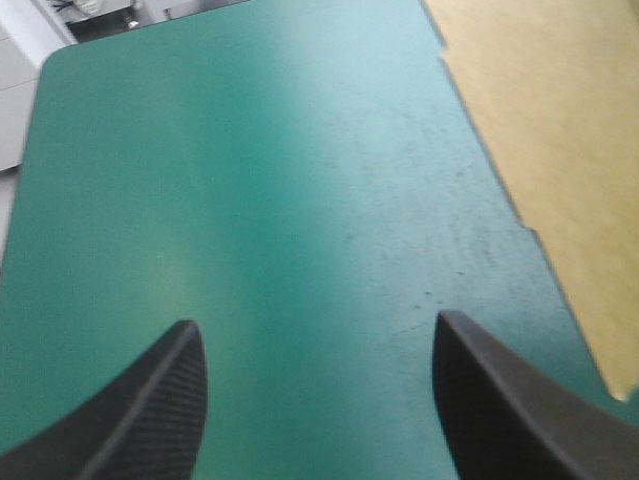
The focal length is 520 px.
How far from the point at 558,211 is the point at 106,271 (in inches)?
14.79

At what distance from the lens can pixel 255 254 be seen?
43.5 centimetres

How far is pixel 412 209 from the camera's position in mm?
429

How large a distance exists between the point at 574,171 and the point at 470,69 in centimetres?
14.7

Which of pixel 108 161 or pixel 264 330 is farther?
pixel 108 161

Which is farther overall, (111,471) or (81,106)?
(81,106)

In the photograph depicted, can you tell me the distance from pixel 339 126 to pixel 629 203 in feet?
0.810

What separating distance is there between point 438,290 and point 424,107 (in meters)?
0.187

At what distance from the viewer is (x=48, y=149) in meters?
0.545

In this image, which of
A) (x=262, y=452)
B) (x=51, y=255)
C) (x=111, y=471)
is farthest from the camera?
(x=51, y=255)

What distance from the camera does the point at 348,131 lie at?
48.5 cm

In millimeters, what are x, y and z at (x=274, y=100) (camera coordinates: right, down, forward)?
(-46, -143, 525)

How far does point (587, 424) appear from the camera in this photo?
0.242ft

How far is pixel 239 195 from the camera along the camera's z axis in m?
0.469

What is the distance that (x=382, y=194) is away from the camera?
442 mm

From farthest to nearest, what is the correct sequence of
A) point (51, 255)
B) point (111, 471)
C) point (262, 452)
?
point (51, 255) > point (262, 452) > point (111, 471)

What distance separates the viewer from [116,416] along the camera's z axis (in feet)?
0.260

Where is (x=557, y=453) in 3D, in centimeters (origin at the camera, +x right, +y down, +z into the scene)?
(2.9, 2.6, 6.6)

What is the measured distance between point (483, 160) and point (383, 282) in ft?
0.462

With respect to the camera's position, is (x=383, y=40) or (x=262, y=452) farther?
(x=383, y=40)

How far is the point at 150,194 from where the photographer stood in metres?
0.488

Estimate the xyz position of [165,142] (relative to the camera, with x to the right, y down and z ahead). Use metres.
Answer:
(-0.156, -0.099, 0.521)
